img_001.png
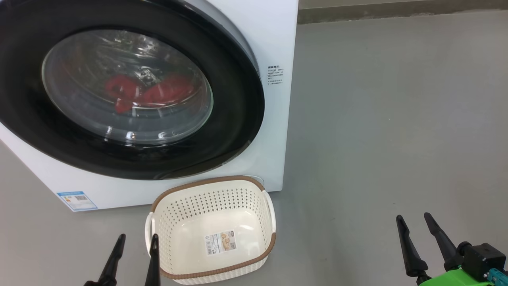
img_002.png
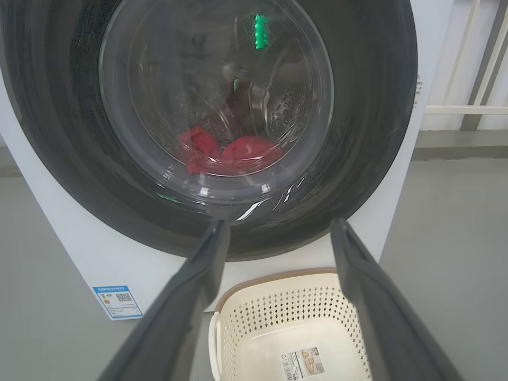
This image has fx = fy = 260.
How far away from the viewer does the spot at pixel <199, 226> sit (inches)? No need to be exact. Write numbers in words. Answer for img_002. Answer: seventeen inches
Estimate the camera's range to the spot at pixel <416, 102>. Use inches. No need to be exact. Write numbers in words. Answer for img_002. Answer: fourteen inches
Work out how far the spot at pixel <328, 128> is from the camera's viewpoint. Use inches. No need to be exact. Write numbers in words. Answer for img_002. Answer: fourteen inches
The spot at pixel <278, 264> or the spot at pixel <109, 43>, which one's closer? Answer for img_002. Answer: the spot at pixel <109, 43>
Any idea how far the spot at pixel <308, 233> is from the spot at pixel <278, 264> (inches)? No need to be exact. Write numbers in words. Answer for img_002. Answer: five inches
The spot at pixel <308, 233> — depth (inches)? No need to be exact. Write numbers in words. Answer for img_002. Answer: sixteen inches
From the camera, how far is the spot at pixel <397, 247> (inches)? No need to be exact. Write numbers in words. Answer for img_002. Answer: twenty-nine inches
